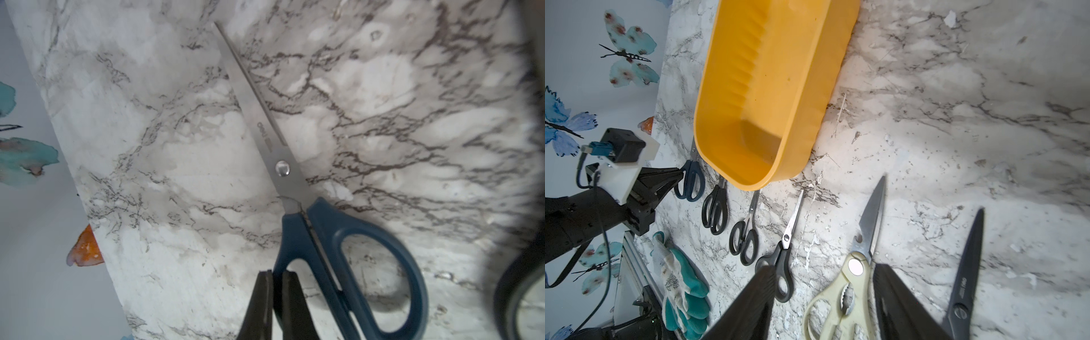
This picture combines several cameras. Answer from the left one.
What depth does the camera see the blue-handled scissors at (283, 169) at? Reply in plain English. The distance between the lens and the blue-handled scissors at (283, 169) is 0.098 m.
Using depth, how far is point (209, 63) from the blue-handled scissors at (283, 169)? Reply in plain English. The straight-line distance between point (209, 63) and the blue-handled scissors at (283, 169) is 0.071 m.
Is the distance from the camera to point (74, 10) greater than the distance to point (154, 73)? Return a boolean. true
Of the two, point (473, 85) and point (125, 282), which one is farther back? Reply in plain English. Comparing point (473, 85) with point (125, 282), the object at greater depth is point (125, 282).
